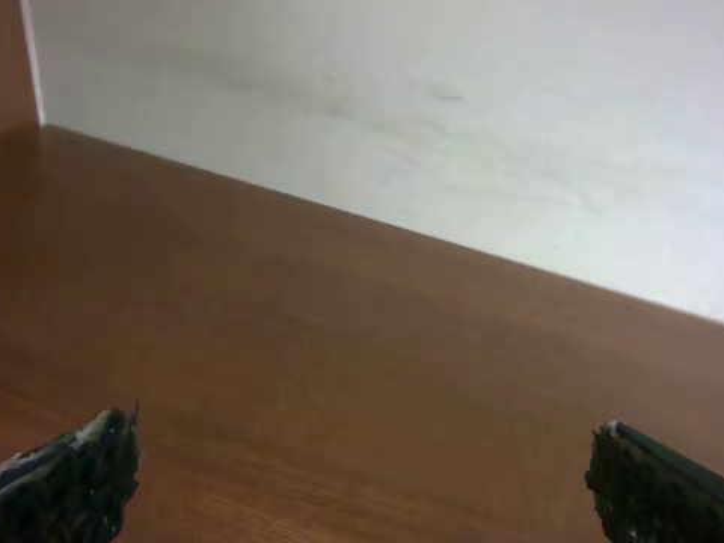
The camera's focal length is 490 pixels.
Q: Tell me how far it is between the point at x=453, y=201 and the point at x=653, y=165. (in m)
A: 0.227 m
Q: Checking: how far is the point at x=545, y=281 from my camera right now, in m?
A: 0.593 m
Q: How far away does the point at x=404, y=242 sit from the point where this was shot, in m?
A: 0.605 m
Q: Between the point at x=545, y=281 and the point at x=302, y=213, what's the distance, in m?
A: 0.310 m
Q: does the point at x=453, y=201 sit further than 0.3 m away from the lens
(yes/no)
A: Yes
